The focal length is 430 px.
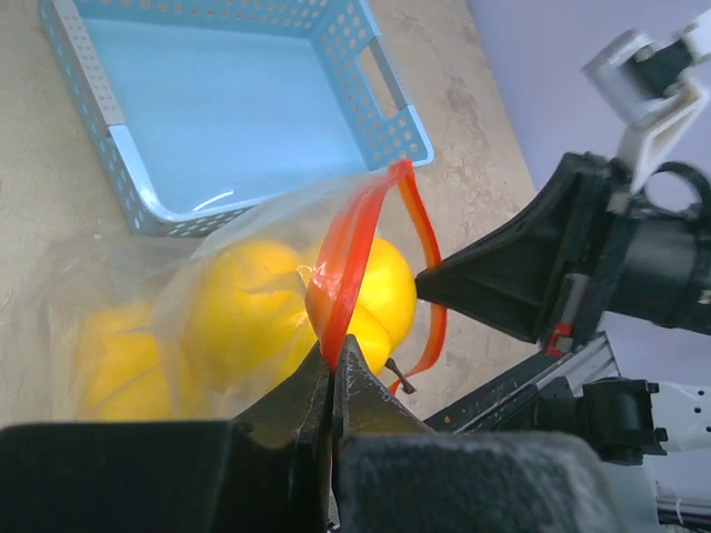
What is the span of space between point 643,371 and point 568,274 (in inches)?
26.06

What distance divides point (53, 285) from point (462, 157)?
53.5 centimetres

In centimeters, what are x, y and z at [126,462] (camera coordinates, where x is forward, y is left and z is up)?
(3.1, 1.7, -1.4)

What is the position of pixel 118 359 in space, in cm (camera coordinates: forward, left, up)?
(27.1, 15.4, -5.6)

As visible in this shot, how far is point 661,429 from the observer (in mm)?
429

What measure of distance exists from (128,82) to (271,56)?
0.526 ft

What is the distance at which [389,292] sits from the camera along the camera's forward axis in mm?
237

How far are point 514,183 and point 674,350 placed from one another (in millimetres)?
374

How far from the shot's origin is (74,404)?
26.2cm

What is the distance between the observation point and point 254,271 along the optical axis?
0.638ft

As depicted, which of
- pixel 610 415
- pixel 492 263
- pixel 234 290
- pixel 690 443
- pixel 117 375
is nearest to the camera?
pixel 234 290

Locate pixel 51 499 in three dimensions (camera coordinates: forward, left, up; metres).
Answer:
(0.029, 0.021, -0.016)

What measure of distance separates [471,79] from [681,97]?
0.608m

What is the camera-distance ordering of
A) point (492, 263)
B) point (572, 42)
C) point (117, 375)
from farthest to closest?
point (572, 42) > point (117, 375) > point (492, 263)

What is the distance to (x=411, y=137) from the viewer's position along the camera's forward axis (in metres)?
0.449

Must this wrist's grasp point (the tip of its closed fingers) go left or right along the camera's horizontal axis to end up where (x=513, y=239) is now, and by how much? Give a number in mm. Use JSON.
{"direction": "right", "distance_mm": 90}

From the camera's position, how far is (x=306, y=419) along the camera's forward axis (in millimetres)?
78

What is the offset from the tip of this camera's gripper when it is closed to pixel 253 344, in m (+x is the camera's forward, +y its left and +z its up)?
(0.034, 0.037, -0.007)

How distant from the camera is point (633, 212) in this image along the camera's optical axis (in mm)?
190

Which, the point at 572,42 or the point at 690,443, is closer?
the point at 690,443

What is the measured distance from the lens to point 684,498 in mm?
703

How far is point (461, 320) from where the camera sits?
533 mm

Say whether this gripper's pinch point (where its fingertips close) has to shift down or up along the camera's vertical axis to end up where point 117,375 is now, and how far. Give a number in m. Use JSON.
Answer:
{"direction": "down", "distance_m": 0.041}

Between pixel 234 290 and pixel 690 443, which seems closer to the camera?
pixel 234 290

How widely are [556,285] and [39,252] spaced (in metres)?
0.316

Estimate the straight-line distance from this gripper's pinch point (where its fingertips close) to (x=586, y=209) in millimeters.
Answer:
139

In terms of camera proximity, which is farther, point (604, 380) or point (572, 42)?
point (572, 42)
